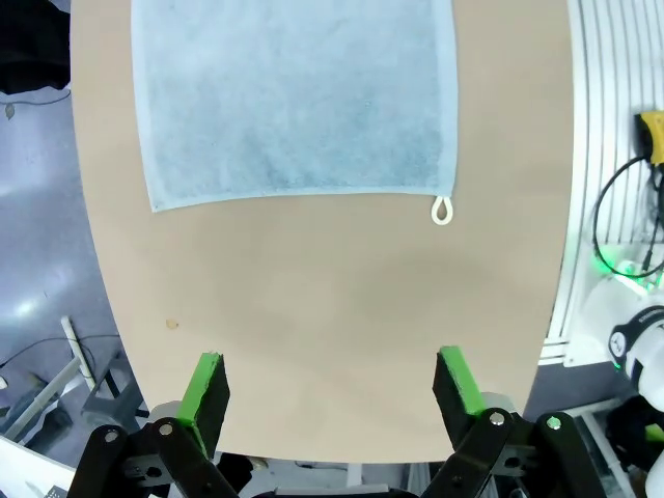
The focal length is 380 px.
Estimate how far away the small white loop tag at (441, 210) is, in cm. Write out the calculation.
True size ~ 3.0 cm
Opposite edges: (441, 197), (441, 225)
Size in the image = 225 - 197 = 28 px
Distance from the camera = focal length * true size / size in the image = 380 * 3.0 / 28 = 40.7 cm
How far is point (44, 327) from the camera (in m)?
1.720
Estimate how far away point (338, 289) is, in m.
0.432
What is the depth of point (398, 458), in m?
0.527
